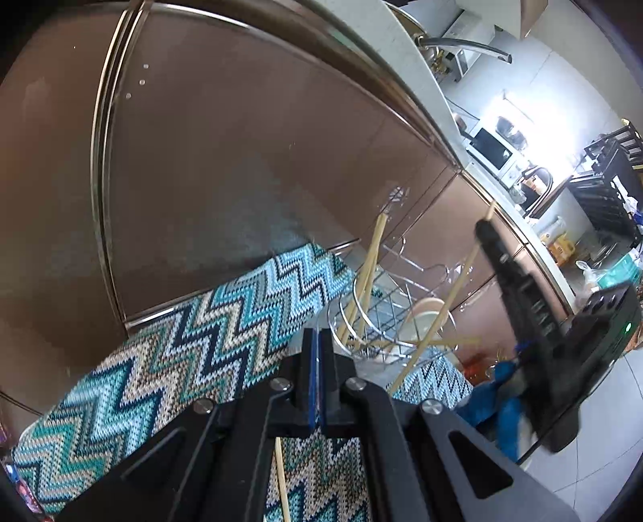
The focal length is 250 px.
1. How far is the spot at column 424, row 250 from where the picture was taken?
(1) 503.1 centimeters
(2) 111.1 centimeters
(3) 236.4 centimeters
(2) 111.1 centimeters
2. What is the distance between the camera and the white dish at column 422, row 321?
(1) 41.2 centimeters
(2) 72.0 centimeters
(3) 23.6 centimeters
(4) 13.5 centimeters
(3) 23.6 centimeters
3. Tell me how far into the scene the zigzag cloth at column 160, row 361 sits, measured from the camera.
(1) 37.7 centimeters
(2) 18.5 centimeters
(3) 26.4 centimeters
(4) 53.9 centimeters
(2) 18.5 centimeters
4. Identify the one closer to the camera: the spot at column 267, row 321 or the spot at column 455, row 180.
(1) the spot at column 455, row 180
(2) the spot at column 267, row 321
(2) the spot at column 267, row 321
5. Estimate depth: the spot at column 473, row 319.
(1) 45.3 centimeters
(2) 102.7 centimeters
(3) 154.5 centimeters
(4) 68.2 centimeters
(2) 102.7 centimeters
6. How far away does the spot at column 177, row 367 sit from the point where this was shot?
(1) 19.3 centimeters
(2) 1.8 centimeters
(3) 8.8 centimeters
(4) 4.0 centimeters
(1) 19.3 centimeters
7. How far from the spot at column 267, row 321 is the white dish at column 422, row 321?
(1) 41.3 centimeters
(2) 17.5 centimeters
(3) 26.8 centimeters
(2) 17.5 centimeters
